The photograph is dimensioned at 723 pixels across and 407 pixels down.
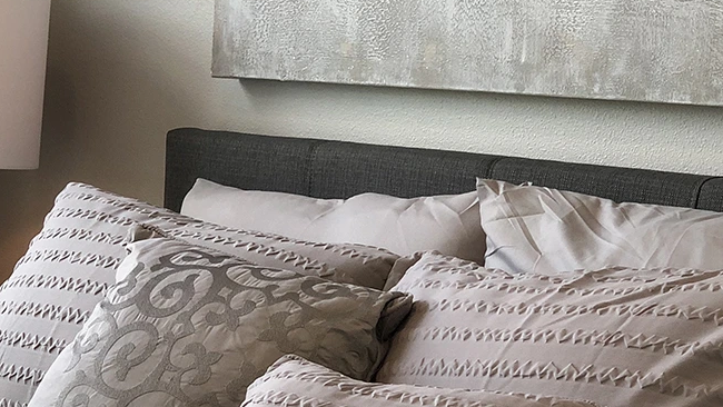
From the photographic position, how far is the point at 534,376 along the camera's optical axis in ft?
5.46

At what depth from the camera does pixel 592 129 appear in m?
2.42

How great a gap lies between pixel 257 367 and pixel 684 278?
1.61ft

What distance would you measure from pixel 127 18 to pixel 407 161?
0.94m

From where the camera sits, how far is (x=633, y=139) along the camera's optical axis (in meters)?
2.37

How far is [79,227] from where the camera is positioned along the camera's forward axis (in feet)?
7.40

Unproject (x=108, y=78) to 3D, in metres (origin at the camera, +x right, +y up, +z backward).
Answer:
(-0.54, 0.27, -3.27)

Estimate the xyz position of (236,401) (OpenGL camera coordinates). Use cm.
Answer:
(-14, -23, -175)

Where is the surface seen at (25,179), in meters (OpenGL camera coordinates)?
(-0.76, 0.05, -3.48)

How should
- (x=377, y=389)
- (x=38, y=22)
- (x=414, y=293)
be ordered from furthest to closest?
1. (x=38, y=22)
2. (x=414, y=293)
3. (x=377, y=389)

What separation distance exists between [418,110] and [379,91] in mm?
96

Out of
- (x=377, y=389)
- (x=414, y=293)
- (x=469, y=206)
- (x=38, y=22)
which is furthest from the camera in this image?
(x=38, y=22)

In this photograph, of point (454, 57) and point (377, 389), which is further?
point (454, 57)

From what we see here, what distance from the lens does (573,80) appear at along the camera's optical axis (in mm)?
2371

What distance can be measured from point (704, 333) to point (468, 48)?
3.26 feet

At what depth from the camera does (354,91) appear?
9.07 ft

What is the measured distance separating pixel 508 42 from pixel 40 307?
0.85 meters

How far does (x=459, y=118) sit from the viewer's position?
2605 millimetres

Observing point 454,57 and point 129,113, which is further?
point 129,113

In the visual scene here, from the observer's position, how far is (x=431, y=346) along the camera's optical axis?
5.90ft

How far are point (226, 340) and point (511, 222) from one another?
50 cm

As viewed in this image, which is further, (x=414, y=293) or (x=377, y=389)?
(x=414, y=293)

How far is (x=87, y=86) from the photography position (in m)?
3.32
